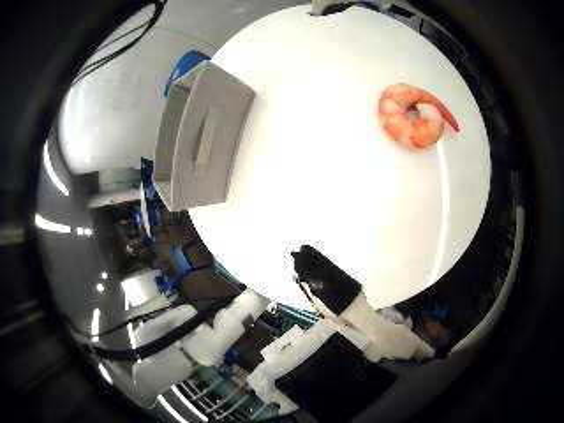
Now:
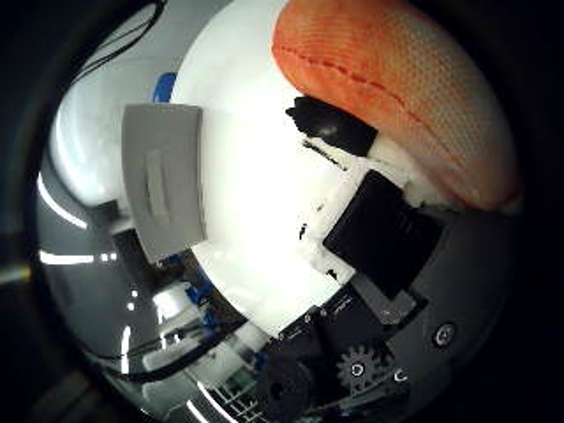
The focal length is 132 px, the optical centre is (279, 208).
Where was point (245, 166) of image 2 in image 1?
[296, 139]
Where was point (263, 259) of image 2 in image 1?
[294, 206]
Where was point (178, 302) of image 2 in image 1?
[147, 290]
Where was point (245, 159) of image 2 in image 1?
[298, 135]
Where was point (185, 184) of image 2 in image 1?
[227, 145]
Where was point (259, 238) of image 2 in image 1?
[296, 189]
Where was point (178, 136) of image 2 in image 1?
[235, 106]
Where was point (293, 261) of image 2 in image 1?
[321, 203]
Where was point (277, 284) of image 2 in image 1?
[301, 227]
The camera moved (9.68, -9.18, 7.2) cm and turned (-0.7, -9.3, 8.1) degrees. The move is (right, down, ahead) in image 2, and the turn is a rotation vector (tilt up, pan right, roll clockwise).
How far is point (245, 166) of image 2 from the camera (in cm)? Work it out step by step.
In image 1: (296, 139)
Lens distortion: small
Without the rotation = (296, 139) rotated by (0.7, 9.3, -8.1) degrees = (308, 132)
Shift in x = 308 − 245 = 63 px
Pixels from centre = 308 − 279 = 29 px
Depth = (focal length × move right − pixels from centre × move ahead) / shift = (132 × 9.68 − 29 × 7.2) / 63 = (1277.76 − 208.8) / 63 = 1068.96 / 63 = 17.0 cm
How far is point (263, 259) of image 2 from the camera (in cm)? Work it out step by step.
In image 1: (294, 206)
Lens distortion: small
Without the rotation = (294, 206) rotated by (0.7, 9.3, -8.1) degrees = (316, 201)
Shift in y = 201 − 259 = -58 px
Pixels from centre = 201 − 208 = -7 px
Depth = (focal length × move down − pixels from centre × move ahead) / shift = (132 × (-9.18) − (-7) × 7.2) / (-58) = (-1211.76 − (-50.4)) / (-58) = -1161.36 / (-58) = 20.0 cm
